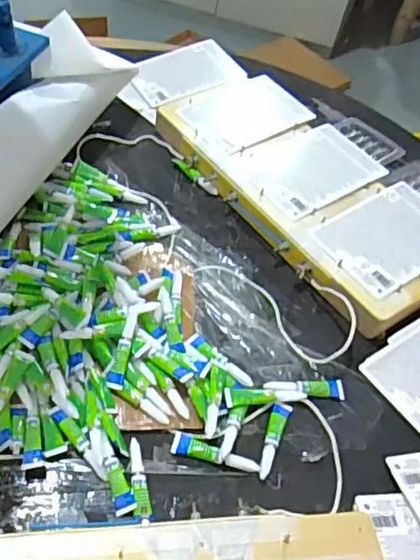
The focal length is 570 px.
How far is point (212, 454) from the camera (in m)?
0.535
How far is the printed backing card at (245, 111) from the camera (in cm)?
81.3
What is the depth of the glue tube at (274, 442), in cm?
55.0
